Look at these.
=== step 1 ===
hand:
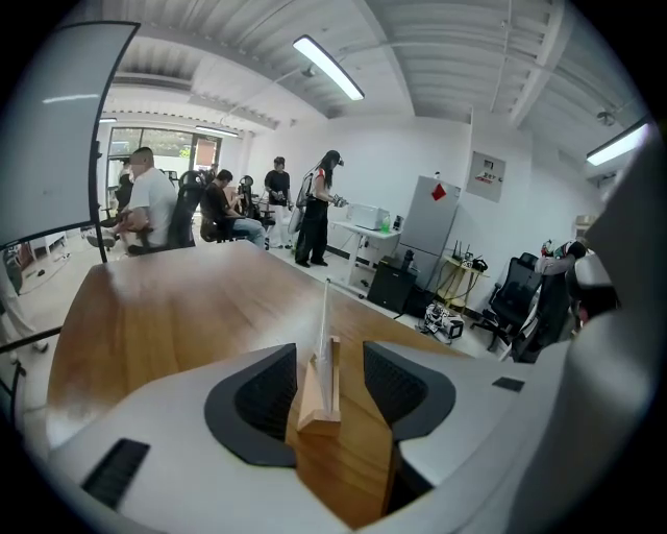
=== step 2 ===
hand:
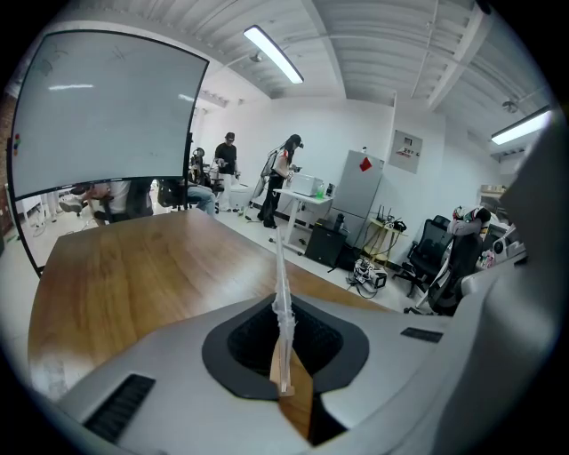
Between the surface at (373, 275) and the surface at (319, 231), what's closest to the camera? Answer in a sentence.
Between the surface at (373, 275) and the surface at (319, 231), the lens is nearest to the surface at (373, 275).
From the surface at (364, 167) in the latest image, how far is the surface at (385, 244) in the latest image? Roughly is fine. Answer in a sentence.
The distance of the surface at (364, 167) in the latest image from the surface at (385, 244) in the latest image is about 1.4 meters.
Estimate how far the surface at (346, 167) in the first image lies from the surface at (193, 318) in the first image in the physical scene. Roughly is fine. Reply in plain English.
Straight-line distance, the surface at (193, 318) in the first image to the surface at (346, 167) in the first image: 3.2 meters.
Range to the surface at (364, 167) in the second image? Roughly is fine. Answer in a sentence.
From where the picture was taken, the surface at (364, 167) in the second image is about 1.6 meters away.
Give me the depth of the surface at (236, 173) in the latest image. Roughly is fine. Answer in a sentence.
From where the picture was taken, the surface at (236, 173) in the latest image is about 2.8 meters away.
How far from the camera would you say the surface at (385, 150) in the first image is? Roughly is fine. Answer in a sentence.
Along the camera's viewing axis, the surface at (385, 150) in the first image is 2.3 meters out.
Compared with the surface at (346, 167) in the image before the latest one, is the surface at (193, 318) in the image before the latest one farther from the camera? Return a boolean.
False
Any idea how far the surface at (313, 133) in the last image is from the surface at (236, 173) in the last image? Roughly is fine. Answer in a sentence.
Measured point to point, the surface at (313, 133) in the last image and the surface at (236, 173) in the last image are 1.8 meters apart.
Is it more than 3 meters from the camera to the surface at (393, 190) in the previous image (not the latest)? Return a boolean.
False
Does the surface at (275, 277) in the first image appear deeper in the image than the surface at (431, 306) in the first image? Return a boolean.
False
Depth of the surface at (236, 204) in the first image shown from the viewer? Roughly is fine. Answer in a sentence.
The depth of the surface at (236, 204) in the first image shown is 2.2 meters.
